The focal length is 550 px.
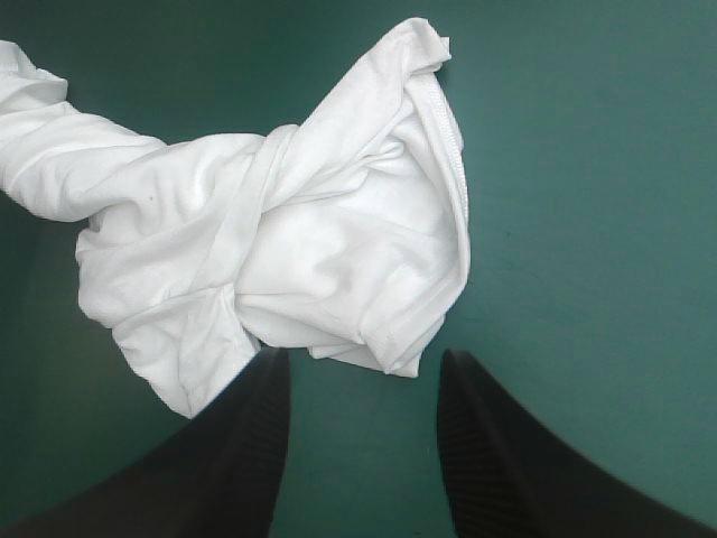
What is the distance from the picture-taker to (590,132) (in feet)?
1.097

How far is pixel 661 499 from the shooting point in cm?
29.4

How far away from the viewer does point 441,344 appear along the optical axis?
1.067 feet

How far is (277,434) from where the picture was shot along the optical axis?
10.7cm

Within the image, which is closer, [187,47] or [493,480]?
[493,480]

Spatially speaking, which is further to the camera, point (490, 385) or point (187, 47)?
point (187, 47)

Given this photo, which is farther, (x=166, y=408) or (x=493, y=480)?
(x=166, y=408)

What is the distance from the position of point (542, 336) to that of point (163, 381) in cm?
22.5

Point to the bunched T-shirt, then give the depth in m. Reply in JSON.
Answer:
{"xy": [292, 235], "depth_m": 0.342}

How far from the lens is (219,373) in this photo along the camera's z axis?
331 millimetres

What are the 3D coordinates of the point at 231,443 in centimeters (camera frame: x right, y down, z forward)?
(-1.8, 2.9, 8.1)

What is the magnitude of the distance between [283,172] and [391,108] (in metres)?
0.078

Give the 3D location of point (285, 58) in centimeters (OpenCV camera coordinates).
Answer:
(-4.8, -12.3, 37.2)

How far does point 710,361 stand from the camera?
11.90 inches

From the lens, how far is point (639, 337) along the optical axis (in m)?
0.310

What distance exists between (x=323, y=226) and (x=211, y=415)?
0.254 m

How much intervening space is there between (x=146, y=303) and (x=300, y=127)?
0.147 metres

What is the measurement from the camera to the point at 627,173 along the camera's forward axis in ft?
1.072
